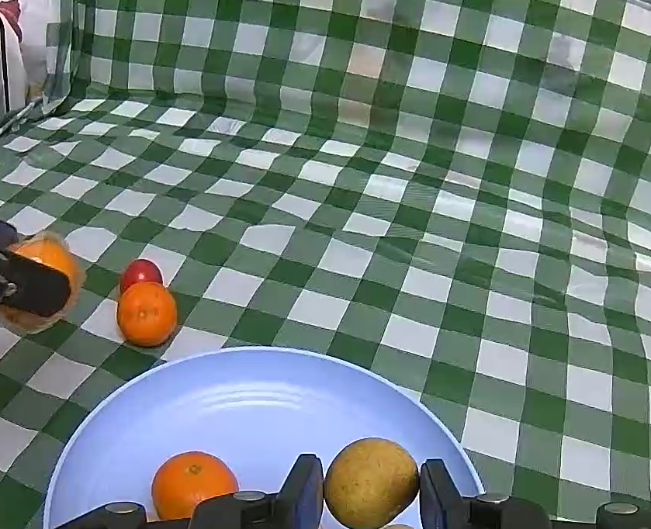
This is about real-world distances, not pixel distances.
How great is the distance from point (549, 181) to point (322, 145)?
23.0 cm

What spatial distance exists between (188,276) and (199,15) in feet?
1.086

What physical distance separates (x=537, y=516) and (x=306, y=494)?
0.158 ft

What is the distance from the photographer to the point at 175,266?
404 millimetres

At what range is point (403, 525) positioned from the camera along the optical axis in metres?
0.239

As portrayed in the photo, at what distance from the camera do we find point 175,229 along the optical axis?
17.18 inches

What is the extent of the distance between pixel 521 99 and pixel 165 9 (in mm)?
385

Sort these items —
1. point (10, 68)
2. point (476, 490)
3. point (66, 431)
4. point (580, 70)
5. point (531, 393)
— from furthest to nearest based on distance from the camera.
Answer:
point (10, 68) → point (580, 70) → point (531, 393) → point (66, 431) → point (476, 490)

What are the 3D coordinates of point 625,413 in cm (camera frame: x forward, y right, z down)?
(32.8, 19.2, 9.3)

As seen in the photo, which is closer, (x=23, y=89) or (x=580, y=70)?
(x=580, y=70)

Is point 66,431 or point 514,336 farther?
point 514,336

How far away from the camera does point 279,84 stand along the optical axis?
0.581 metres

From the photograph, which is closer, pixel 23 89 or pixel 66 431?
pixel 66 431

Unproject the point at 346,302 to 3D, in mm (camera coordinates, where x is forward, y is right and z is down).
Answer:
(387, 14, 26)

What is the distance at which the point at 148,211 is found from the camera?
44.9 cm

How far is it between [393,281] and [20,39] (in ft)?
1.569

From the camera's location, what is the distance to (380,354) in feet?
1.151

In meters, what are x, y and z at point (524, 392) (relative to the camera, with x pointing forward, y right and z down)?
(0.337, 0.122, 0.078)

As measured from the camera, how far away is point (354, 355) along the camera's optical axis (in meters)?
0.347

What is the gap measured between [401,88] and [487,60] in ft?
0.292

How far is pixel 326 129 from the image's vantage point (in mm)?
587

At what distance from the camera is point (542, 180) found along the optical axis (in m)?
0.549

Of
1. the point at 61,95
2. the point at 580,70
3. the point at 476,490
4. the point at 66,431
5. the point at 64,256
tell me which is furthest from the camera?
the point at 61,95
